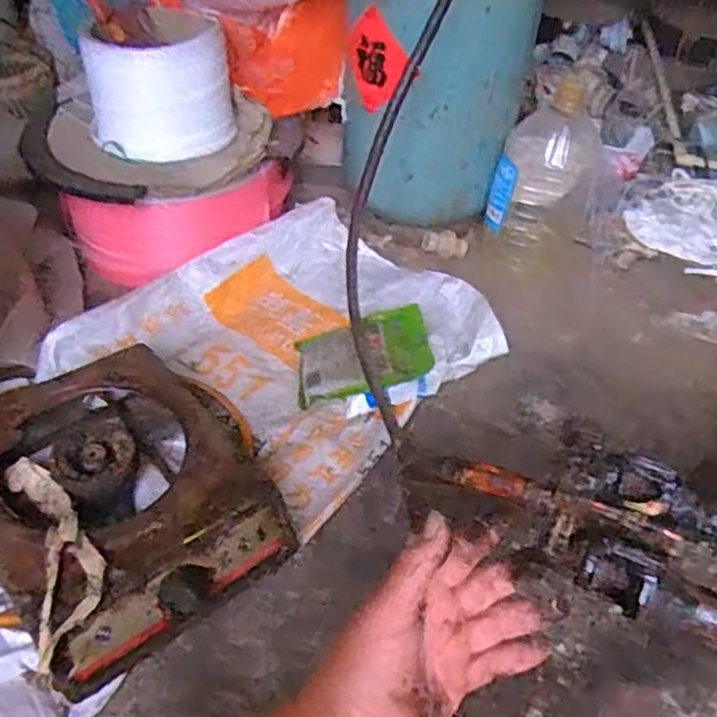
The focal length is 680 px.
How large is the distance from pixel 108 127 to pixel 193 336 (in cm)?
37.1

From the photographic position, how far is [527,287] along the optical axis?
1283mm

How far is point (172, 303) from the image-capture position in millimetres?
1142

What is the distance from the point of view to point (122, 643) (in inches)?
28.31

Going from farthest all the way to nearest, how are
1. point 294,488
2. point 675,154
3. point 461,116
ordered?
point 675,154
point 461,116
point 294,488

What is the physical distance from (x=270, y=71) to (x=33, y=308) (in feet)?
2.021

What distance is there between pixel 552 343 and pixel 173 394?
2.104 ft

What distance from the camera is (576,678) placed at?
2.434 ft

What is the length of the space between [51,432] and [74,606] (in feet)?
1.088

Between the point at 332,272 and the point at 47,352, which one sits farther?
the point at 332,272

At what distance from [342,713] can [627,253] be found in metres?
1.235

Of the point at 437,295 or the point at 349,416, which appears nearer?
the point at 349,416

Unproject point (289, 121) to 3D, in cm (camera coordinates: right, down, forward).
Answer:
(-12.5, -42.9, 123.6)

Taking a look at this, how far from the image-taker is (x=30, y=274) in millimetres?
1132

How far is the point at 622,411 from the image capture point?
1059 millimetres

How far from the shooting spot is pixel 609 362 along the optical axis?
1.154 meters

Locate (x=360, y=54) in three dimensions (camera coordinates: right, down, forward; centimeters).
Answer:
(0.4, -50.0, 112.3)

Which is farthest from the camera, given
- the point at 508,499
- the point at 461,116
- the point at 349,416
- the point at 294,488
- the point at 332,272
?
the point at 332,272

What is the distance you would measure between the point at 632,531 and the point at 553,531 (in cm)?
4.1

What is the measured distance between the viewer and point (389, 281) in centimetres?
125.5

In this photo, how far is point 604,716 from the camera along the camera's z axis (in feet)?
2.358

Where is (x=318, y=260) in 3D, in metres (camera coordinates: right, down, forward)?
(-0.074, -0.182, 1.270)

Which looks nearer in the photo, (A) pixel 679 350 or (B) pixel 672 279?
(A) pixel 679 350
